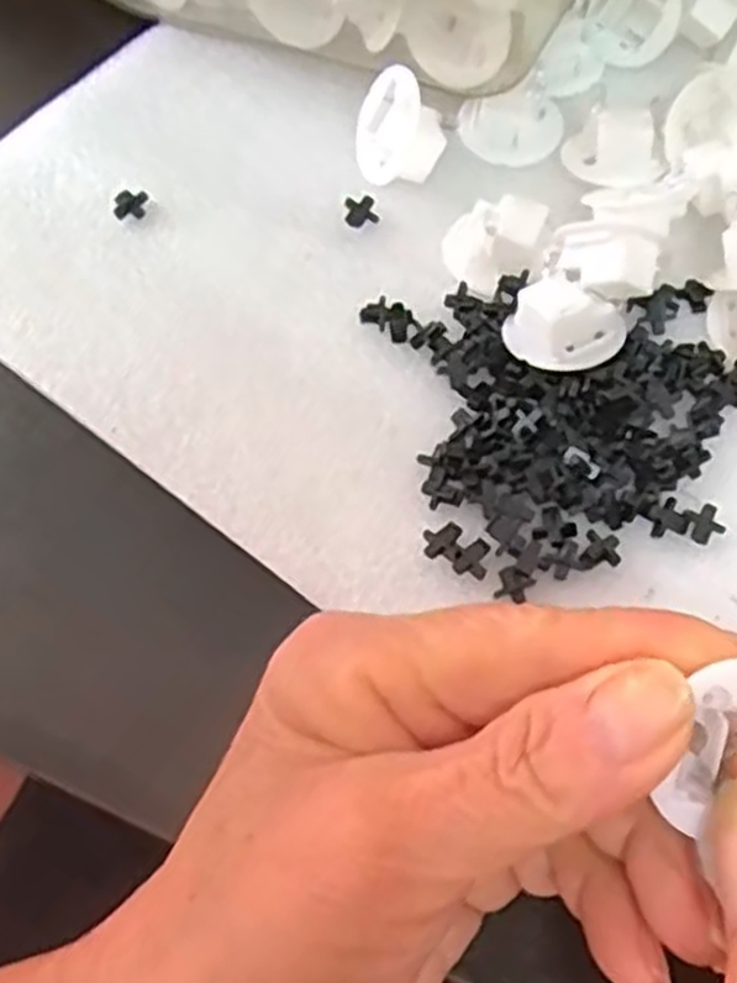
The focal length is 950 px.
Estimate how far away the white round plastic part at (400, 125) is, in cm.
28.6
